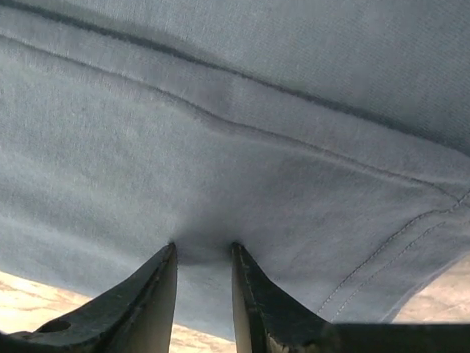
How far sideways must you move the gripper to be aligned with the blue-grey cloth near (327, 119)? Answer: 3.5 cm to the right.
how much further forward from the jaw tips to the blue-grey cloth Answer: 0.6 cm.
